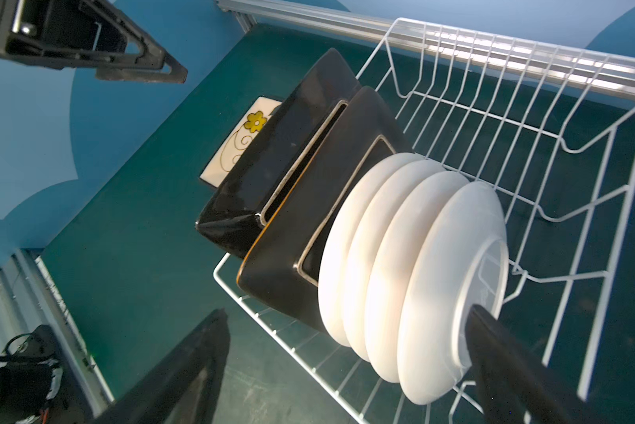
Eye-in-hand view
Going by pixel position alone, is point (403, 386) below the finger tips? yes
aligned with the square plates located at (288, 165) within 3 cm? no
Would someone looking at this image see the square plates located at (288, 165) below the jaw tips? no
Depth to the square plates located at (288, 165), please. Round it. 25 cm
